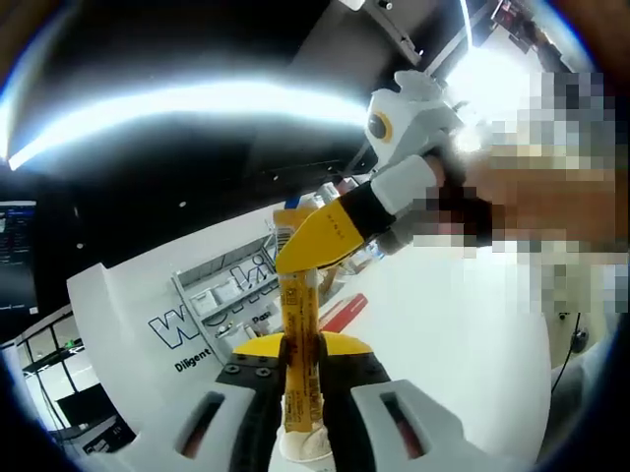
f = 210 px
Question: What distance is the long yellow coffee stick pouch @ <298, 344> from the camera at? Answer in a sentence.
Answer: The distance from the camera to the long yellow coffee stick pouch @ <298, 344> is 0.10 meters.

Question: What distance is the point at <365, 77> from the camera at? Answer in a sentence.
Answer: The distance from the camera to the point at <365, 77> is 2.35 meters.

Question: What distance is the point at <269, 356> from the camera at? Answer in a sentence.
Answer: The distance from the camera to the point at <269, 356> is 0.08 meters.

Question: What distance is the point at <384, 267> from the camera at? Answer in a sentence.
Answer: The distance from the camera to the point at <384, 267> is 1.00 meters.

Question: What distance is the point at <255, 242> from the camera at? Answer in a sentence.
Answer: The distance from the camera to the point at <255, 242> is 2.82 meters.

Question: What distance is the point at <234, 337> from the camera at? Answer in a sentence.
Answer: The distance from the camera to the point at <234, 337> is 1.88 meters.

